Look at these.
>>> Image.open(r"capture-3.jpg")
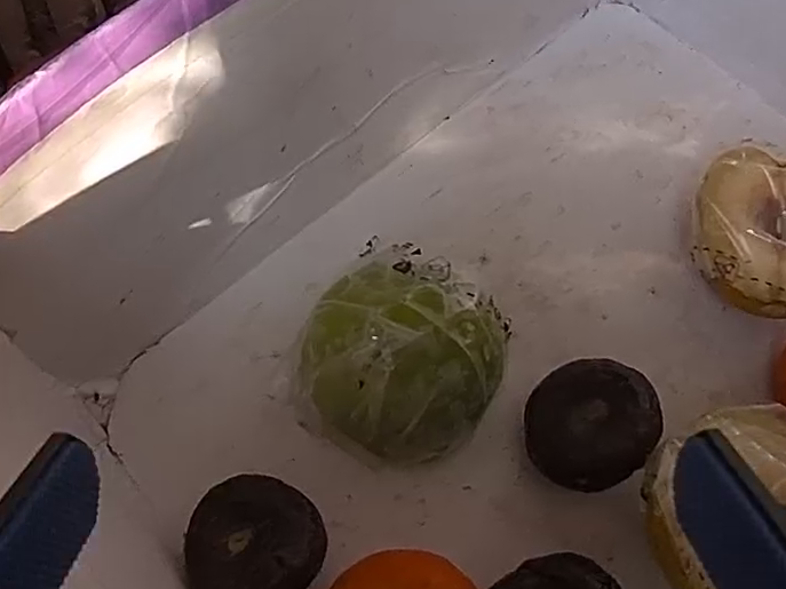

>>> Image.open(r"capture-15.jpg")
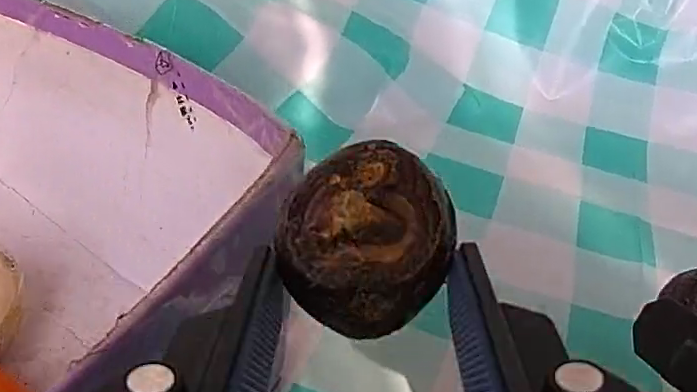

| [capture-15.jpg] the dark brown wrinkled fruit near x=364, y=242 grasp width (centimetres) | 3 |
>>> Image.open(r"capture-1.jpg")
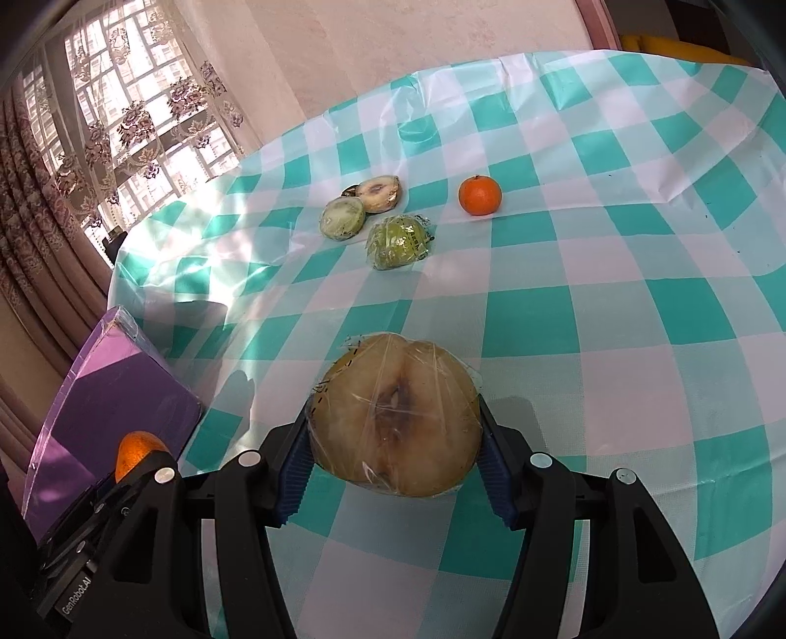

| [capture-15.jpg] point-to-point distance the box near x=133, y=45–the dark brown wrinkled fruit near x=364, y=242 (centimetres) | 17 |
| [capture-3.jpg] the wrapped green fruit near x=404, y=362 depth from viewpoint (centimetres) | 19 |
